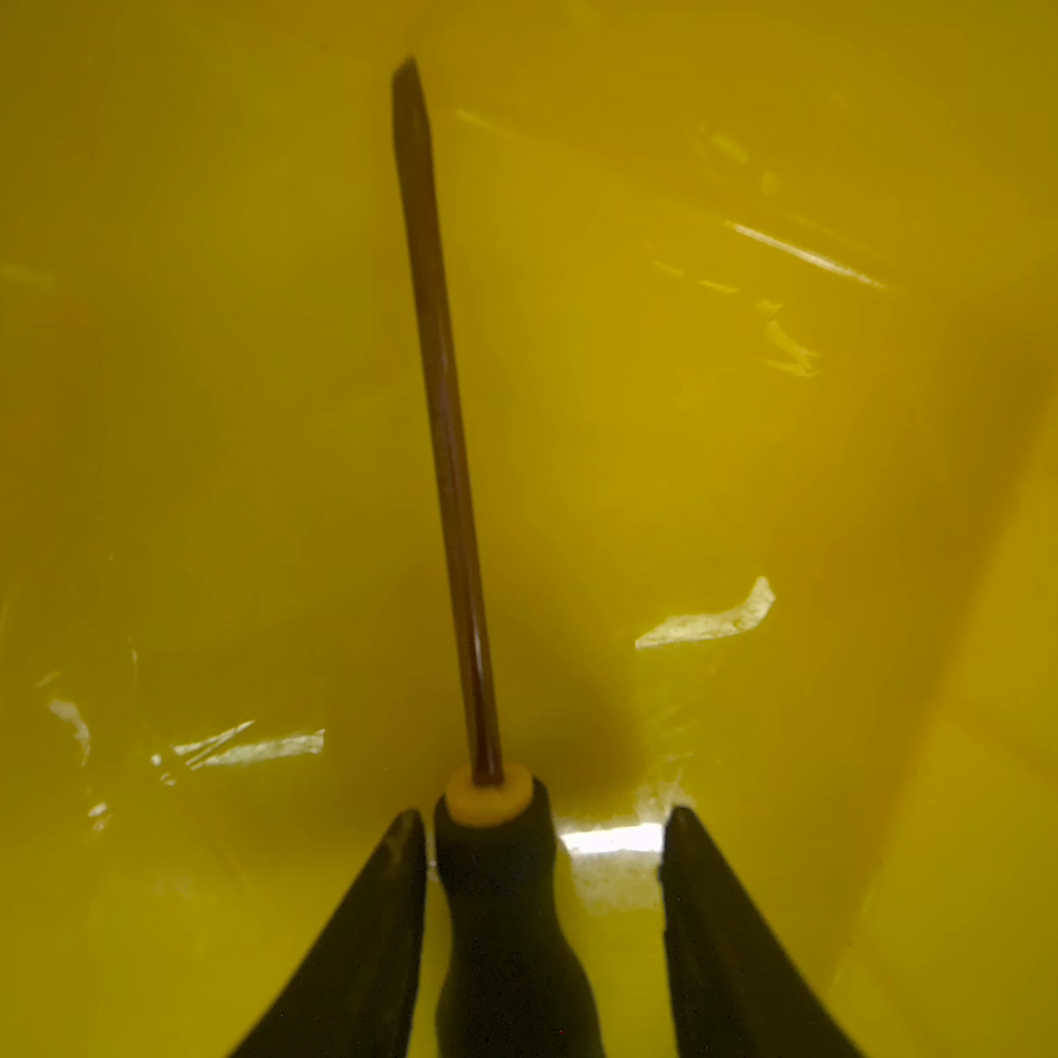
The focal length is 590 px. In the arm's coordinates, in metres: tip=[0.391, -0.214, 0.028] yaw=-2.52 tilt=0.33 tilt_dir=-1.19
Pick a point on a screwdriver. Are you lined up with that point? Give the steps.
Screwdriver: pixel (446, 439)
Spot straight below the gripper: (555, 850)
Offset right in the image ≈ -0.015 m
Offset up in the image ≈ 0.061 m
Image right, in the arm's axes = (cos(yaw), sin(yaw)) = (cos(-2.52), sin(-2.52)) = (-0.813, -0.582)
Image up, in the arm's axes = (-sin(yaw), cos(yaw)) = (0.582, -0.813)
Move = offset right · image right + offset up · image up = -0.015 · (-0.813, -0.582) + 0.061 · (0.582, -0.813) = (0.048, -0.041) m
Goal = tip + move = (0.391, -0.214) + (0.048, -0.041) = (0.439, -0.255) m
Distance to move = √(0.048² + (-0.041)²) = 0.063 m
Lined up (within 0.02 m)? 0.063 ≥ 0.02, so no
